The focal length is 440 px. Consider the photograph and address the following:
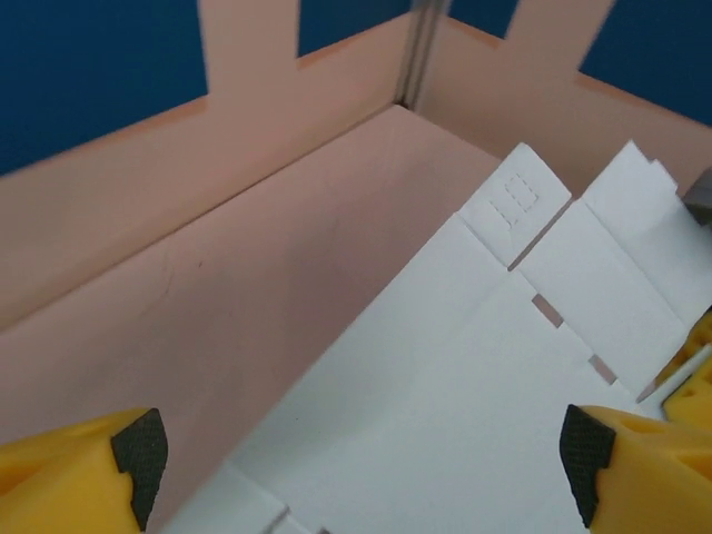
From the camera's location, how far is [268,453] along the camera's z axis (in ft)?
0.59

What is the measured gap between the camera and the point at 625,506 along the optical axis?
7.3 centimetres

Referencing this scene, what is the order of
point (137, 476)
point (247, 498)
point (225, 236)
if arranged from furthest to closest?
point (225, 236) > point (247, 498) > point (137, 476)

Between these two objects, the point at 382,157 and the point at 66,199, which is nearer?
the point at 66,199

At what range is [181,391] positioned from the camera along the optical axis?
1.186 feet

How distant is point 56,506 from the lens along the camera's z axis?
0.06m

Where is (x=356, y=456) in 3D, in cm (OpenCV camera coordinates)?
(0.0, 8.4, 19.1)

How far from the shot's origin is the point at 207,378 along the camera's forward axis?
37.2cm

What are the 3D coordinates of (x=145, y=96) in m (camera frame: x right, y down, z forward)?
(-0.182, -0.147, 0.374)

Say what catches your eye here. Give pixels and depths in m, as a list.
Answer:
- table (278, 278): 0.450 m
- box (467, 378): 0.202 m

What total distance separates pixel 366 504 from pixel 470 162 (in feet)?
1.75

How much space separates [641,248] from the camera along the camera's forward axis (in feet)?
0.70

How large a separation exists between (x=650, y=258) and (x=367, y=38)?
49.8cm

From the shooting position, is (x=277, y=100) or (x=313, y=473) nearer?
(x=313, y=473)

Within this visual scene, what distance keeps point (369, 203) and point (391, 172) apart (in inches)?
2.82

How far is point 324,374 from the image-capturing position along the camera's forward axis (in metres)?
0.18

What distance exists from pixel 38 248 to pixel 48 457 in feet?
1.23

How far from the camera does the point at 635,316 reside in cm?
21.8
